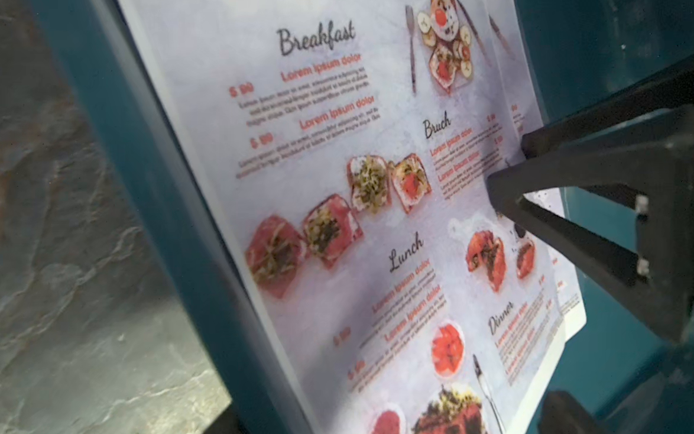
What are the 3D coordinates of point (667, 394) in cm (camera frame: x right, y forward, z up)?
(18.6, 21.6, -9.6)

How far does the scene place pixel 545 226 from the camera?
0.468ft

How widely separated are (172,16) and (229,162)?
30mm

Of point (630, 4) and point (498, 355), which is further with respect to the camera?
point (630, 4)

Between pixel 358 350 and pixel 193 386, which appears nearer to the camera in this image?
pixel 358 350

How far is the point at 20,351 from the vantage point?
140mm

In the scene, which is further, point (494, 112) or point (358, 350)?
point (494, 112)

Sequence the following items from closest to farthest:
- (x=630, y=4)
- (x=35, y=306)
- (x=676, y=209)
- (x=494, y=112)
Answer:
(x=676, y=209) < (x=35, y=306) < (x=494, y=112) < (x=630, y=4)

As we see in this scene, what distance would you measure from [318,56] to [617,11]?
0.187m

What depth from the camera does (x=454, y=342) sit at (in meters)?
0.138

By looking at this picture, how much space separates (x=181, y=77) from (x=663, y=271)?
13.0cm

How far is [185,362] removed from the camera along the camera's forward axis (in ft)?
0.509

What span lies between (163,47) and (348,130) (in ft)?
0.163

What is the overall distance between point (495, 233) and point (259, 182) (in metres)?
0.102

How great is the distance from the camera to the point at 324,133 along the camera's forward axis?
0.109 m

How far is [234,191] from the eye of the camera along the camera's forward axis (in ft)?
0.301

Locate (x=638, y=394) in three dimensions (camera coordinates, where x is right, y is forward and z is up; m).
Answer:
(0.172, 0.221, -0.098)

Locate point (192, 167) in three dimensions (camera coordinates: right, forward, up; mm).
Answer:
(-31, 86, 10)

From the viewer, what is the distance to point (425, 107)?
0.135m

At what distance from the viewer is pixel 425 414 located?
12.4 cm

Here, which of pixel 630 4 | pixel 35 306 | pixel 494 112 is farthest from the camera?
pixel 630 4

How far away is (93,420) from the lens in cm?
14.9

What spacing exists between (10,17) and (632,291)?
20.3 cm
